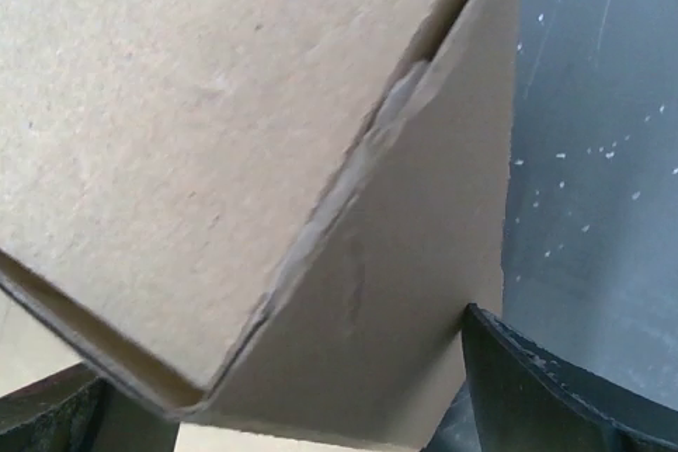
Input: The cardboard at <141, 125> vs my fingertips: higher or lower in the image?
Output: The cardboard at <141, 125> is higher in the image.
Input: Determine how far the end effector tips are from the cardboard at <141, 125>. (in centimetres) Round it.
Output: The Euclidean distance from the gripper fingertips to the cardboard at <141, 125> is 9 cm.
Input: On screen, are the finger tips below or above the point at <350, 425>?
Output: The finger tips appear above the point at <350, 425> in the picture.
